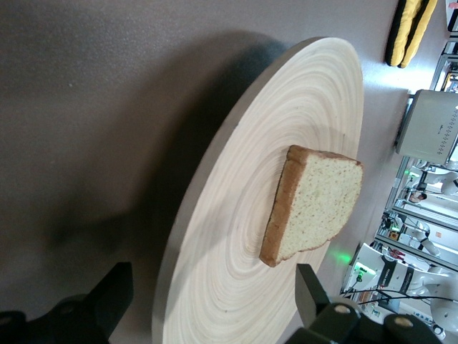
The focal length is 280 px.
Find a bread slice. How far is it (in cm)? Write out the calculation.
Location: (320, 183)
Edge pixels: (301, 251), (329, 152)
Size in the image = √((329 - 301)² + (251 - 152)²) = 103 px
Real size ≈ 11.1 cm
Depth = focal length · real size / size in the image = 280 · 11.1 / 103 = 30.2 cm
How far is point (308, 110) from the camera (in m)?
0.242
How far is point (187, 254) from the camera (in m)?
0.144
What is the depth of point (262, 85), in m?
0.142
